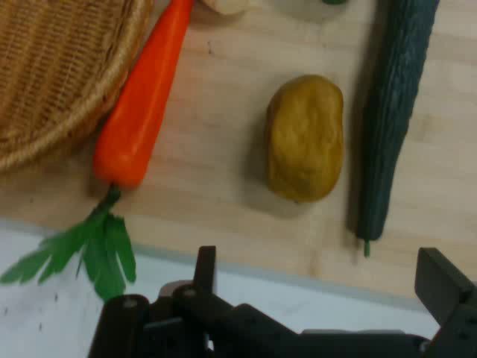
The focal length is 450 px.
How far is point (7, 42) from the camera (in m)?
0.37
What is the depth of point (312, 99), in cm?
31.3
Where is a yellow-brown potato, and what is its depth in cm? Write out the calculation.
Position in the image: (305, 110)
Edges: (304, 76), (306, 201)
Size in the image = √((306 - 304)² + (201 - 76)²) = 125 px
True size ≈ 9.0 cm
Distance from the camera = focal length · true size / size in the image = 450 · 9.0 / 125 = 32.4 cm
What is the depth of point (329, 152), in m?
0.31
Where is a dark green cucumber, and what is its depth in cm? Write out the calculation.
Position in the image: (388, 110)
Edges: (363, 119), (407, 129)
Size in the image = √((407 - 363)² + (129 - 119)²) = 45 px
True size ≈ 3.3 cm
Distance from the camera = focal length · true size / size in the image = 450 · 3.3 / 45 = 33.0 cm
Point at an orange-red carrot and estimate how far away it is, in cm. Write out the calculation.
Position in the image: (124, 145)
Edges: (126, 83), (168, 97)
Size in the image = √((168 - 126)² + (97 - 83)²) = 44 px
True size ≈ 3.3 cm
Distance from the camera = focal length · true size / size in the image = 450 · 3.3 / 44 = 33.8 cm
